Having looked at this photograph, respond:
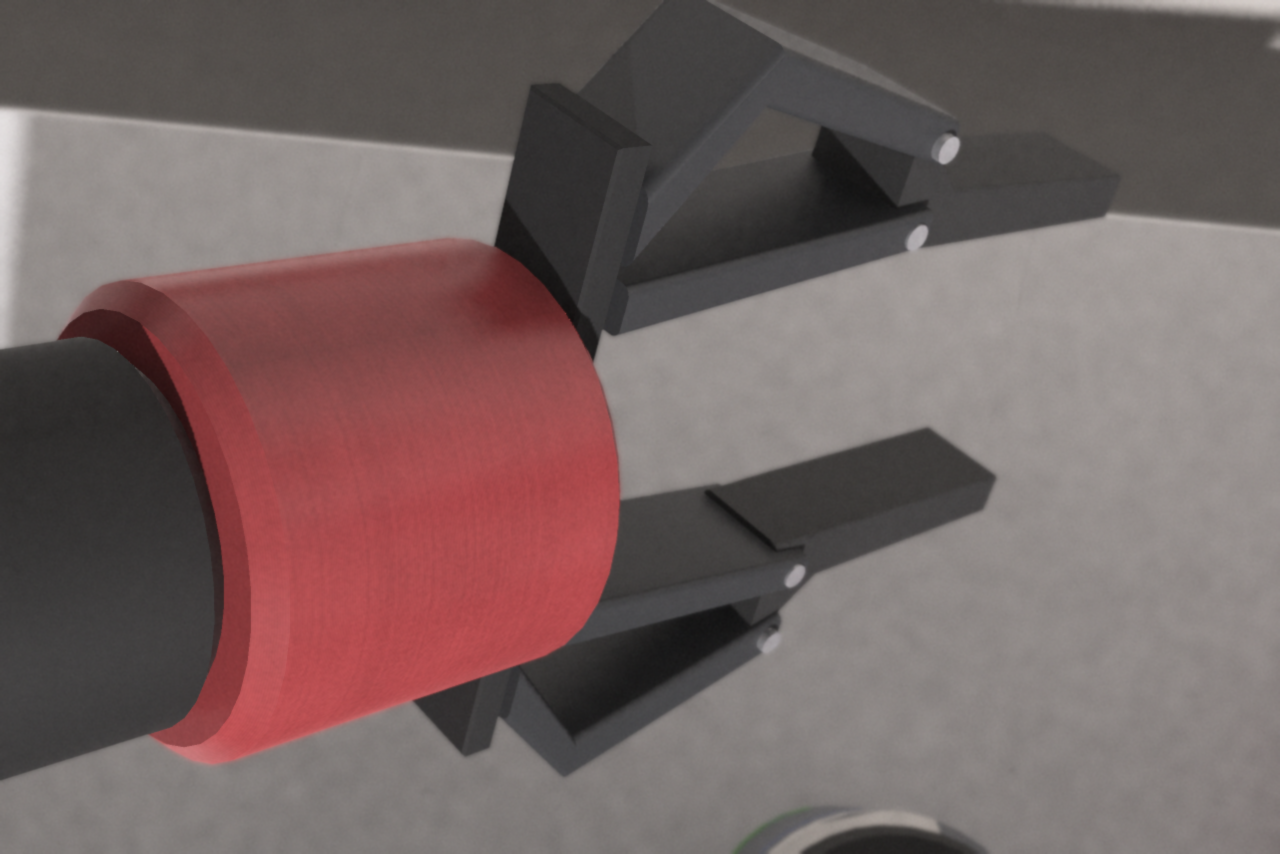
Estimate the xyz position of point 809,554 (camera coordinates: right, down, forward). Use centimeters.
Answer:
(3.0, 2.3, 31.8)

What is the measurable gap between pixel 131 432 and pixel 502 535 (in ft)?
0.156

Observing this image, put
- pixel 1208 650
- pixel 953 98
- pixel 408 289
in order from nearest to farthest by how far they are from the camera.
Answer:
pixel 408 289 < pixel 1208 650 < pixel 953 98

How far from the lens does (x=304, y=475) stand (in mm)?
204

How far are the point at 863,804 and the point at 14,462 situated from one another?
1.362ft

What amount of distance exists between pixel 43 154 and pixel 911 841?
14.87 inches

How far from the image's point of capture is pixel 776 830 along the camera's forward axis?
497 mm

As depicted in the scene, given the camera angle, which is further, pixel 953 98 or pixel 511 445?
pixel 953 98

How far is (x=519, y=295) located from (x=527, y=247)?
12 mm

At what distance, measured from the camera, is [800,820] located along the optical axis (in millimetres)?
486

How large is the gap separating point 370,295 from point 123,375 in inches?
1.31

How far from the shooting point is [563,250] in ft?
0.787

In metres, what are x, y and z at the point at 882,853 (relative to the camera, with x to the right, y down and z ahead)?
(0.057, 0.100, 0.419)

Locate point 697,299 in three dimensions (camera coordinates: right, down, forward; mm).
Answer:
(8, -18, 251)

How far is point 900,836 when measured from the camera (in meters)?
0.420

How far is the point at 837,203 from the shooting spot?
0.902 feet

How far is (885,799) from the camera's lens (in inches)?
22.25

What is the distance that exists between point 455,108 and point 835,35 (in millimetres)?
207

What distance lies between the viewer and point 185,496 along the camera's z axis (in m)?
0.201

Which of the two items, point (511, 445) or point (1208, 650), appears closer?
point (511, 445)

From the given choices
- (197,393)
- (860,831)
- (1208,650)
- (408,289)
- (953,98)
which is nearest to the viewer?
(197,393)

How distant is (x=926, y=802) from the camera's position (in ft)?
1.854

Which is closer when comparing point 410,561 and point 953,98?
point 410,561
